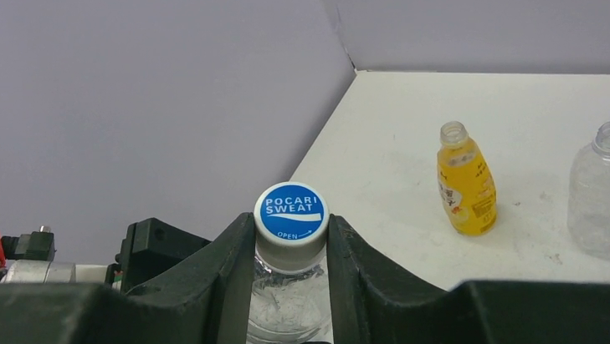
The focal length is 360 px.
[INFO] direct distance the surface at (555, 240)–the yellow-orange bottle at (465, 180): 17.0 centimeters.
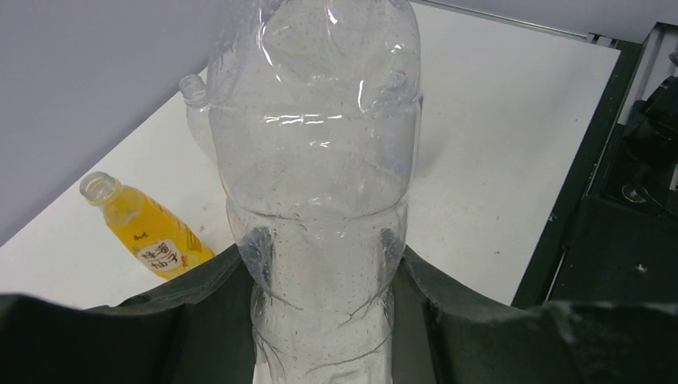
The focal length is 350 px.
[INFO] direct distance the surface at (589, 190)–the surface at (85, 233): 76.5 centimeters.
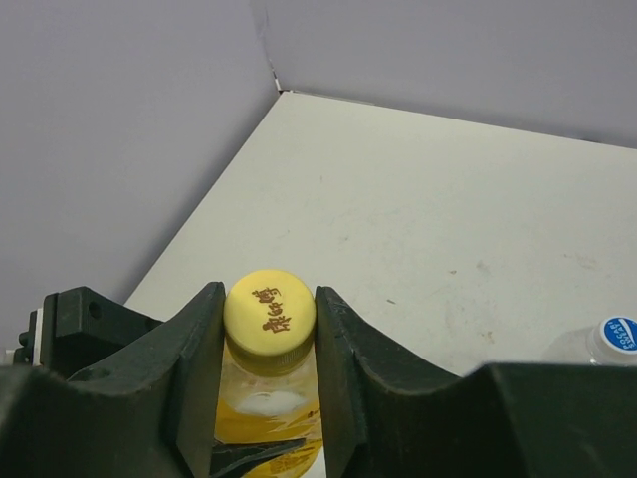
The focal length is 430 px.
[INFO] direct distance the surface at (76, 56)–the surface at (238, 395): 53.6 centimeters.
